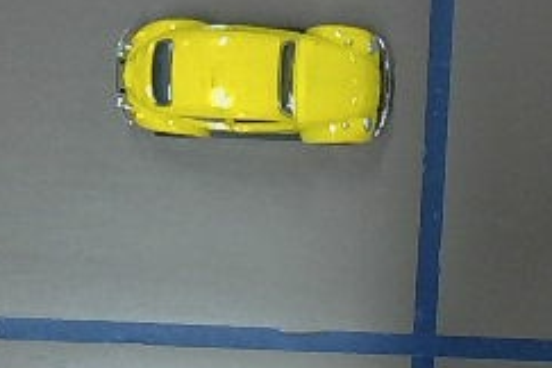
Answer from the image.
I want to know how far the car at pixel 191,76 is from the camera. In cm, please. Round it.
From the viewpoint of this photo, the car at pixel 191,76 is 42 centimeters away.
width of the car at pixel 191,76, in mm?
The real width of the car at pixel 191,76 is roughly 43 millimeters.
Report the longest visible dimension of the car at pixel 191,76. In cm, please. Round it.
Based on the photo, the length of the car at pixel 191,76 is estimated at 11 centimeters.
